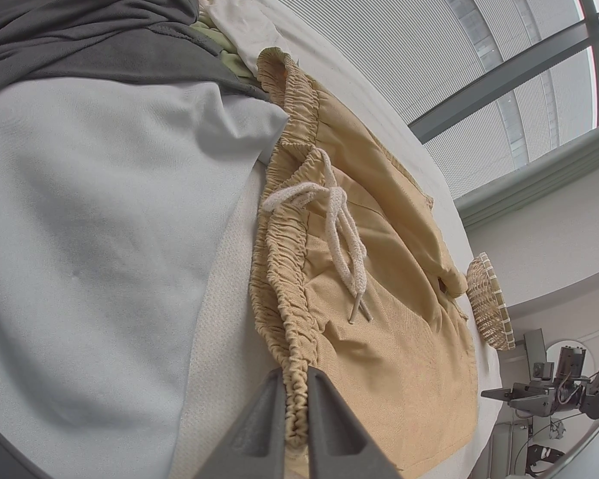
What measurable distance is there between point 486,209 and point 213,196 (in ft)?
6.945

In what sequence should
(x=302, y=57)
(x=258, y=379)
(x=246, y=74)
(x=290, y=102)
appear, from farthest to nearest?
(x=302, y=57) → (x=246, y=74) → (x=290, y=102) → (x=258, y=379)

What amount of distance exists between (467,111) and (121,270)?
5.261 ft

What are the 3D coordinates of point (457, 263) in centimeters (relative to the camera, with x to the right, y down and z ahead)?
(41.3, 5.6, 51.3)

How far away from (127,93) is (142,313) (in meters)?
0.097

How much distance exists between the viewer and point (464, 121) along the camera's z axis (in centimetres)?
109.3

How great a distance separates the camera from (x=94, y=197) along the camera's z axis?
0.060 metres

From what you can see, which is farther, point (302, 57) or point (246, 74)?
point (302, 57)

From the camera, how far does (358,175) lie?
182mm

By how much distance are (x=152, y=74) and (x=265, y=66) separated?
0.117 meters

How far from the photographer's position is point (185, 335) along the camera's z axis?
80 mm

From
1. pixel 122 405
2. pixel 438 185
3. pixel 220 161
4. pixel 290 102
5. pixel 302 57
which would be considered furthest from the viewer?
pixel 438 185

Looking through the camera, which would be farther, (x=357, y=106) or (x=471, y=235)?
(x=471, y=235)

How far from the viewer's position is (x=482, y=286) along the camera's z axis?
0.440 meters

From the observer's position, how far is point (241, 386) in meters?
0.090

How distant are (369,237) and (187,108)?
15.8 centimetres

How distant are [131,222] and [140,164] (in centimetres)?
2.7

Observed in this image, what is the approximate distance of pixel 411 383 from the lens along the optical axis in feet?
0.545

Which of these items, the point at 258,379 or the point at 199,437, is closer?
the point at 199,437

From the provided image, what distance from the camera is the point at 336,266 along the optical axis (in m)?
0.140

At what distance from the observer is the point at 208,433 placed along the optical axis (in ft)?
0.230

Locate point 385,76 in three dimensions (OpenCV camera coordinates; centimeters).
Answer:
(46.8, -88.2, 101.9)

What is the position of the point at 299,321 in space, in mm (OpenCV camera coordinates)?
(0, 39, 101)
